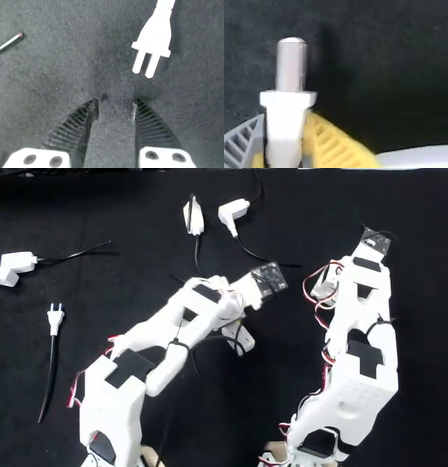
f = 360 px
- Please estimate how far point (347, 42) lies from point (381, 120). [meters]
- 0.026 m
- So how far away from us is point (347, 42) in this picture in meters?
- 0.114 m
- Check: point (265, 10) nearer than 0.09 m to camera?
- No
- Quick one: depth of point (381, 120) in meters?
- 0.115 m
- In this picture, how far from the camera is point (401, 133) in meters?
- 0.115 m
